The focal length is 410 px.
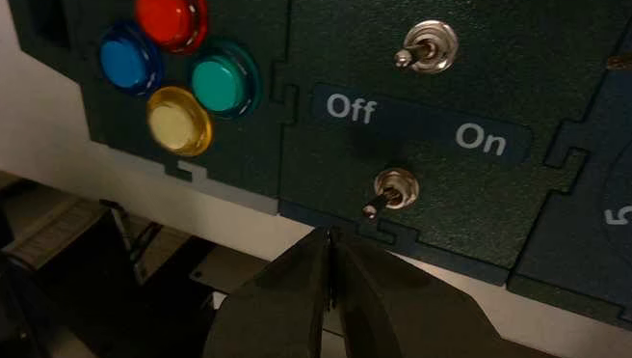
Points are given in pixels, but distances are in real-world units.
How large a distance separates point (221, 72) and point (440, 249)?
0.376 feet

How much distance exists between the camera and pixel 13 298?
0.929ft

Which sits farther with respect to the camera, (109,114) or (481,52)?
(109,114)

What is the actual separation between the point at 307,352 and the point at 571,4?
118 mm

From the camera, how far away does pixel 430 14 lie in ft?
0.434

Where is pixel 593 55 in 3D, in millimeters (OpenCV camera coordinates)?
(81, -36, 120)

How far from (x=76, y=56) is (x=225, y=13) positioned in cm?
8.8

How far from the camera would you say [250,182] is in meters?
0.193

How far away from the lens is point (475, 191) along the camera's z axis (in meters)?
0.154

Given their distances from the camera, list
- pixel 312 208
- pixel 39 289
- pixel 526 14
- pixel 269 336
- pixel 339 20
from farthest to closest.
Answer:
1. pixel 39 289
2. pixel 312 208
3. pixel 339 20
4. pixel 526 14
5. pixel 269 336

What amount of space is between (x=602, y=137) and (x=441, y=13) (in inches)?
2.50

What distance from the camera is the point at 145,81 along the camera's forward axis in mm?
180

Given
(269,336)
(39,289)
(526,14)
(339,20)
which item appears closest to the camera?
(269,336)

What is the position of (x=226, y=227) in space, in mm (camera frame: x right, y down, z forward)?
(-71, 39, 328)

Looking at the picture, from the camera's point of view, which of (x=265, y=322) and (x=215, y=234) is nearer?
(x=265, y=322)

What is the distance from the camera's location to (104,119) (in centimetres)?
20.6

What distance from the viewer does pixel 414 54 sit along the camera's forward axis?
0.136 meters

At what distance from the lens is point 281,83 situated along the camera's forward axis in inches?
6.42

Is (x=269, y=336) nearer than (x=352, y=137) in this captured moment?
Yes

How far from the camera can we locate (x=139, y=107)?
194mm

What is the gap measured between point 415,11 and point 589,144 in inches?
2.75

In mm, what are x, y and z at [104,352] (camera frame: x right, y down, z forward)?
(-154, 126, 295)
